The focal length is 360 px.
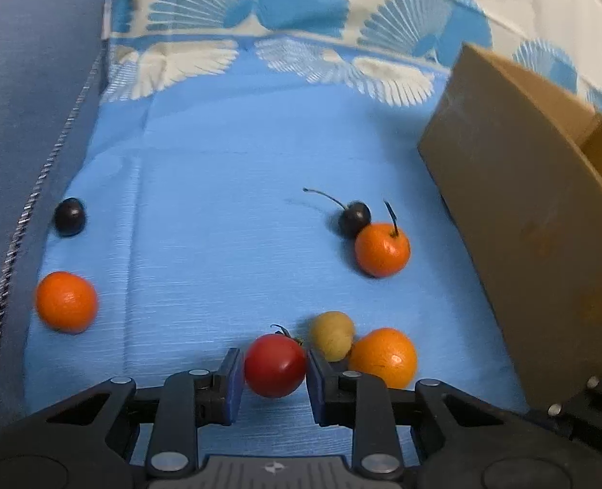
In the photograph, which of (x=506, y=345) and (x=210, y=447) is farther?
(x=506, y=345)

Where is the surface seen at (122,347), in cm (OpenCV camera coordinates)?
(-10.0, 5.7, 17.8)

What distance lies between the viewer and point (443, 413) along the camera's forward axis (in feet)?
0.248

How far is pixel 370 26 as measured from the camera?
45.9cm

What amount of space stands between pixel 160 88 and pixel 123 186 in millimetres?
165

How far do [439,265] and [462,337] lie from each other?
62mm

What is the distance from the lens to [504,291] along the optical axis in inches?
9.52

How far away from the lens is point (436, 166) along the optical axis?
33.5 cm

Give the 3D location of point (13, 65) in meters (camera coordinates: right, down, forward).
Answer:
(-0.174, -0.117, 0.148)

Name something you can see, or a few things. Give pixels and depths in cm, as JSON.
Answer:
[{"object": "tomato", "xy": [275, 365], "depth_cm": 13.7}]

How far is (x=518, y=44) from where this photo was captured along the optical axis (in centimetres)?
51.7

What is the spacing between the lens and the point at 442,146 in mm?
326

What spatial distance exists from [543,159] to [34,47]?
1.190ft

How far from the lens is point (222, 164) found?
285mm

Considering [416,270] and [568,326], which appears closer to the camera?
[568,326]

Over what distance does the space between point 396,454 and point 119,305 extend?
18.5 cm

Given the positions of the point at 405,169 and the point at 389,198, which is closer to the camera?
the point at 389,198

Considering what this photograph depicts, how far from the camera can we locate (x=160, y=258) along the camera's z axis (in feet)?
0.723
